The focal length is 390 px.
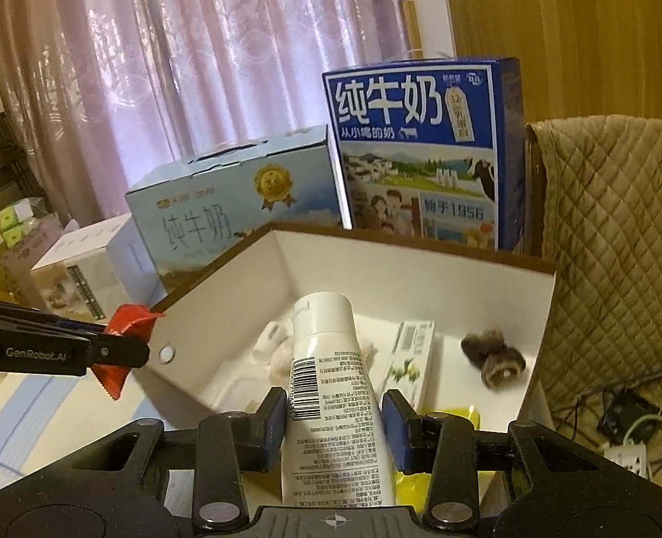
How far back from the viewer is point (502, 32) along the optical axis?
425mm

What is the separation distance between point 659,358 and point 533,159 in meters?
0.476

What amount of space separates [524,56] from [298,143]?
1.078 ft

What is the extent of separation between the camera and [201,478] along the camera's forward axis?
0.064 meters

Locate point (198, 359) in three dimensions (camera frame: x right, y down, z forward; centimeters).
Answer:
(-14.9, 10.0, 42.2)

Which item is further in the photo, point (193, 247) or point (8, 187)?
point (8, 187)

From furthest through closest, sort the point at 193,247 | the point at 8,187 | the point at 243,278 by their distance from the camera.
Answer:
the point at 8,187 → the point at 193,247 → the point at 243,278

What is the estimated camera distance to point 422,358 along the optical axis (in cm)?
36.0

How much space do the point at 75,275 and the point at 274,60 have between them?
104.5 centimetres

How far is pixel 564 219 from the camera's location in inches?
19.05

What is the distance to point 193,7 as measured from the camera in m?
1.121

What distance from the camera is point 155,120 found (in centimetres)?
136.0

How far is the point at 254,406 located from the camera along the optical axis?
0.386 m

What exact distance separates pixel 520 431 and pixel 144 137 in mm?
1638

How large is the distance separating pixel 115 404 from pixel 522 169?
58.1cm

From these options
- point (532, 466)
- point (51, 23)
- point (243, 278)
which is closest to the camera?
point (532, 466)

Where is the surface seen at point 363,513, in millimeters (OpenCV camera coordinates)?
(5, 39, 55)

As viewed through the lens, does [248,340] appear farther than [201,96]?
No

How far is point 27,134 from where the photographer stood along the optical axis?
144.6cm

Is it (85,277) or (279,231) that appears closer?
(279,231)

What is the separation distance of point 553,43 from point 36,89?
6.290 ft

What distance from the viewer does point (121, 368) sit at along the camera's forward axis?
0.726 ft

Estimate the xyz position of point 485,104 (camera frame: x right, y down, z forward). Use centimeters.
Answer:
(15.1, -16.6, 35.0)
